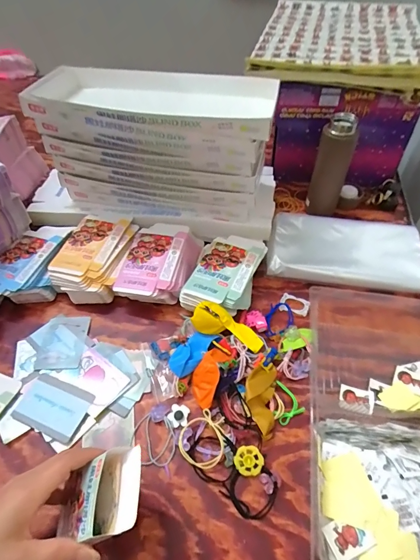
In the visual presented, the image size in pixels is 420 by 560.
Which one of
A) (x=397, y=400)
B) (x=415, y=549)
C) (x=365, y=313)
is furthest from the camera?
(x=365, y=313)

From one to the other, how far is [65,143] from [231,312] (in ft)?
1.215

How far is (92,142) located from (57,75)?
0.412 feet

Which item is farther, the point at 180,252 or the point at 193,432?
the point at 180,252

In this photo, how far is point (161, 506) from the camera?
37.0cm

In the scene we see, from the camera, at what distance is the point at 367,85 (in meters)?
0.543

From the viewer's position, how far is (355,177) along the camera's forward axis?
728 mm

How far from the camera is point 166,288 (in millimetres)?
514

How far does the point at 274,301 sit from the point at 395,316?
7.19 inches

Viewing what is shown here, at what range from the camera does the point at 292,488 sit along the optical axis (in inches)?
14.96

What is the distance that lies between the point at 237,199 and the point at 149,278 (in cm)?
18.5

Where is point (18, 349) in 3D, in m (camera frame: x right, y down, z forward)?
(-0.273, 0.099, 0.486)

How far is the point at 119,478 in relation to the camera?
314 mm

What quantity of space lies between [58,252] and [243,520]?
0.453 m

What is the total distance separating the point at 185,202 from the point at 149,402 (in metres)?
0.318

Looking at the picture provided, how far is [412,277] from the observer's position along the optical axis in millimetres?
540

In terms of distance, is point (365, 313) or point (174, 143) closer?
point (174, 143)

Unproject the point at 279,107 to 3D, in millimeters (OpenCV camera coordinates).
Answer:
(127, -312, 616)

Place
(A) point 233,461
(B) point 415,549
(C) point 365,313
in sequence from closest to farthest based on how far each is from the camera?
(B) point 415,549 → (A) point 233,461 → (C) point 365,313

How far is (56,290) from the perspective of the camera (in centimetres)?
54.0

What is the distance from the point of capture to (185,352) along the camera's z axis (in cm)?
46.1

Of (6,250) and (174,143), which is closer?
(174,143)

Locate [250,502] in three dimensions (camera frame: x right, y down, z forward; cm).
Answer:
(4.5, 24.5, 37.4)
